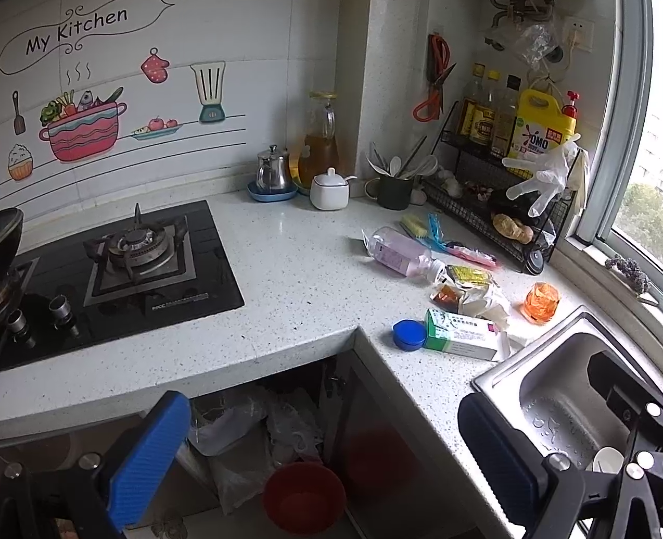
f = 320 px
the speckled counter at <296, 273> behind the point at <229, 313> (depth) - 9 cm
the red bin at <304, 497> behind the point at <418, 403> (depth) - 45 cm
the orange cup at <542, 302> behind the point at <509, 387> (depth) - 9 cm
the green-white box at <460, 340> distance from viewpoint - 40 cm
